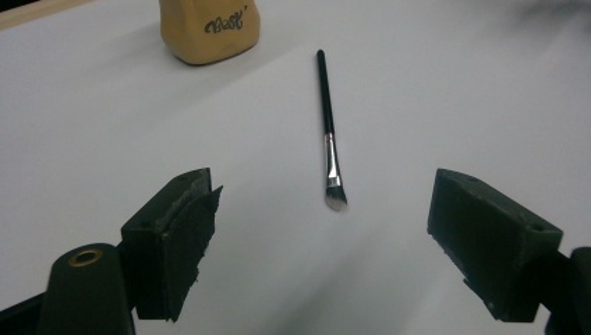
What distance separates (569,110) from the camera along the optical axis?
0.765 feet

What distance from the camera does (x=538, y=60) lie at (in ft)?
0.896

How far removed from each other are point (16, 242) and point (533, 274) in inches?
8.80

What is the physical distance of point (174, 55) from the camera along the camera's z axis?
0.264 meters

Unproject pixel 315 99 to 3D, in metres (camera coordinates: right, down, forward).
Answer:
(0.015, -0.052, 0.233)

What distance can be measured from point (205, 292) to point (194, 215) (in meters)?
0.083

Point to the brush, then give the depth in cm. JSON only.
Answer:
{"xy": [331, 126], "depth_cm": 21.2}

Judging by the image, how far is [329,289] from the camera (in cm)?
14.9

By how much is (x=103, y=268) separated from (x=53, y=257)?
0.434 feet

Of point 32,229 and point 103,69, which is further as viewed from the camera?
point 103,69

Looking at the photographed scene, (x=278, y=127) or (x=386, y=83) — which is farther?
(x=386, y=83)

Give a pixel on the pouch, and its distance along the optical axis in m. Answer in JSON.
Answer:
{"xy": [211, 28], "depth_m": 0.231}

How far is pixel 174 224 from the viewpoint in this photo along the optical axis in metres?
0.070

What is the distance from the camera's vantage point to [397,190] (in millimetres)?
186

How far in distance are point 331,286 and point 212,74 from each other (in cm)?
18.8

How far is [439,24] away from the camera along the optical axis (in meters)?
0.307

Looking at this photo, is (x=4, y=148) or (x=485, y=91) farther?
(x=485, y=91)

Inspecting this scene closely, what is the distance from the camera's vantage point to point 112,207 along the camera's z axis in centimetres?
17.4

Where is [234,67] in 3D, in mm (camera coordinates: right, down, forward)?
(-52, -84, 255)
